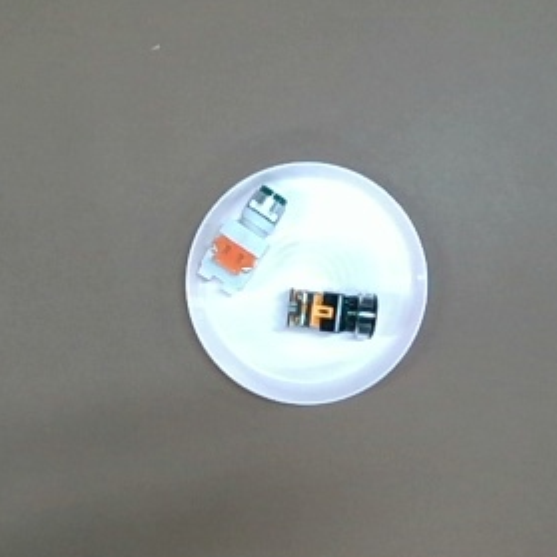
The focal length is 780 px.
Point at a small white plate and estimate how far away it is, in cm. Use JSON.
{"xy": [320, 376], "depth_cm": 60.8}
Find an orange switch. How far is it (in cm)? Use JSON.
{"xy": [330, 312], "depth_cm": 57.9}
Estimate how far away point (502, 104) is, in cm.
59.7
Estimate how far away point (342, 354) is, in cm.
60.7
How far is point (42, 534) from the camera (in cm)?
62.2
